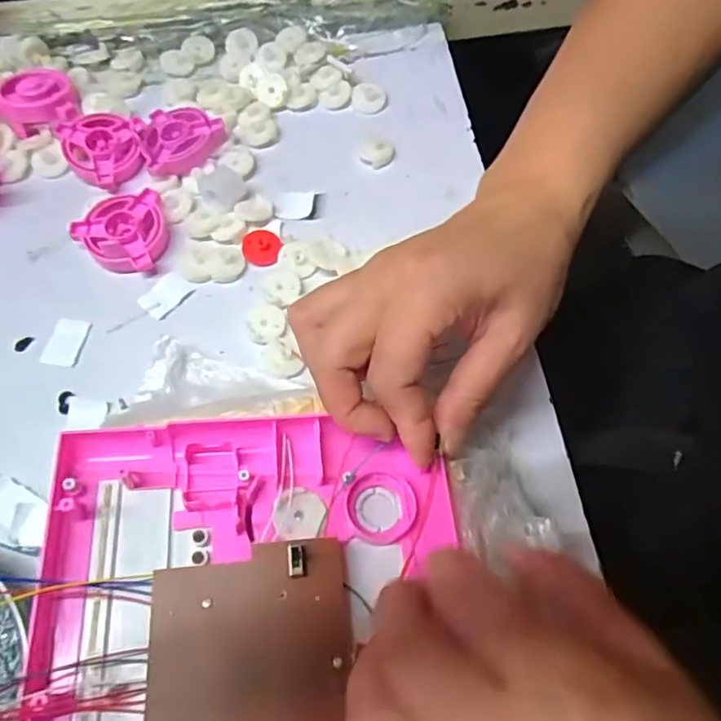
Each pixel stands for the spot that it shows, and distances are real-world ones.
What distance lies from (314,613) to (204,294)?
0.643 ft

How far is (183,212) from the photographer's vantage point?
1.214 feet

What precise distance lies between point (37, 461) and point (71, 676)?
0.432 ft

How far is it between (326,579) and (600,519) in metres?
0.148

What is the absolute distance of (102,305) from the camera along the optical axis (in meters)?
0.344

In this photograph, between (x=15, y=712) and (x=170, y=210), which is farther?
(x=170, y=210)

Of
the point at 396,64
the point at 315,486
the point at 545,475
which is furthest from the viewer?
the point at 396,64

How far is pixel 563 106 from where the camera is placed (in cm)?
27.9

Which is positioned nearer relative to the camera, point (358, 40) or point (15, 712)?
point (15, 712)

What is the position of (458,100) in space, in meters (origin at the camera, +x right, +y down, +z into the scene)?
(0.067, -0.177, 0.401)

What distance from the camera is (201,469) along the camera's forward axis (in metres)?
0.258

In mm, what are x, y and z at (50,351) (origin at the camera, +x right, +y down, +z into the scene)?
(-175, -5, 332)

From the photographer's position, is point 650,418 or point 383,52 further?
point 383,52

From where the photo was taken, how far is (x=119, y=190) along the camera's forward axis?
378 mm

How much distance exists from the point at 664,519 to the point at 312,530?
0.564 ft

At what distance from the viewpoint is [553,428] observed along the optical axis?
0.305 meters

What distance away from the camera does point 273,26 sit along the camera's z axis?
42.9 centimetres

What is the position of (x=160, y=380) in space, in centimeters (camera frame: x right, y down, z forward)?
(-10.6, 1.1, 31.1)

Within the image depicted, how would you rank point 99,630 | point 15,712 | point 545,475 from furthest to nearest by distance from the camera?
point 545,475
point 99,630
point 15,712

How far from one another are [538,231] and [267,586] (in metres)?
0.179

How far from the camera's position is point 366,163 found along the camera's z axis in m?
0.381

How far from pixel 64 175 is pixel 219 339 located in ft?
0.535

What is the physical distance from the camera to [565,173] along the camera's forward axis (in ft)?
0.859
